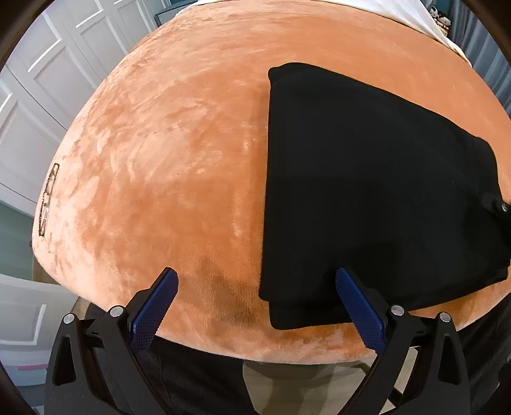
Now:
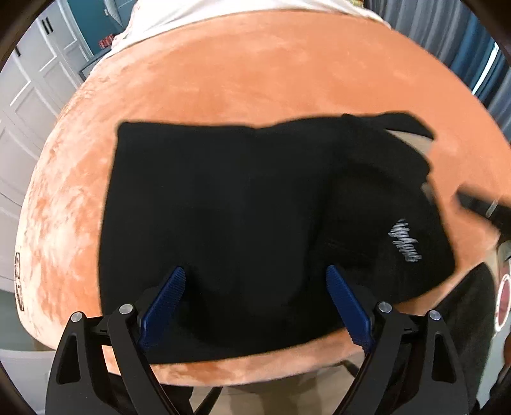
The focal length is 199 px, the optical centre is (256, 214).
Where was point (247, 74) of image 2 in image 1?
[391, 71]
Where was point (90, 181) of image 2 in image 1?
[219, 96]
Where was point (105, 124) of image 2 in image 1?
[230, 52]
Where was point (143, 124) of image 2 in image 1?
[312, 66]
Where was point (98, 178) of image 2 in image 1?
[237, 97]
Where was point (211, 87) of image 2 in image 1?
[364, 66]
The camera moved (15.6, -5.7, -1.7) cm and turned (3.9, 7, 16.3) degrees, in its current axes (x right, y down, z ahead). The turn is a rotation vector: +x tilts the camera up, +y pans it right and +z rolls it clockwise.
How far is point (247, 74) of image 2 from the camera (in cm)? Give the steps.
Match in image 1: (391, 71)
Lens distortion: too large to triangulate
Depth by eye ≈ 29.0 cm
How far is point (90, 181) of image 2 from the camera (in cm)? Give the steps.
Match in image 1: (219, 96)
Lens distortion: too large to triangulate
Depth by eye ≈ 22.9 cm
